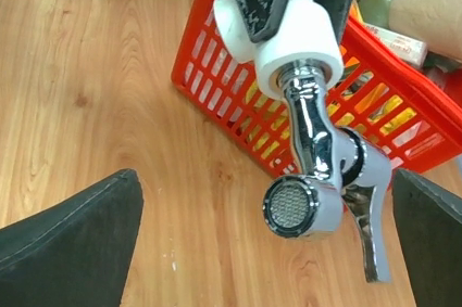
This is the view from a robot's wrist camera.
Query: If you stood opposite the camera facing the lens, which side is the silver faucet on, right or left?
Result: left
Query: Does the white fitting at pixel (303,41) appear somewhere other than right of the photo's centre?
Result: no
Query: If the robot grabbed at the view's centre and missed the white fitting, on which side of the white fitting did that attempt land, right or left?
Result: left
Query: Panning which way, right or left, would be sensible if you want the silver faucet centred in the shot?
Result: right
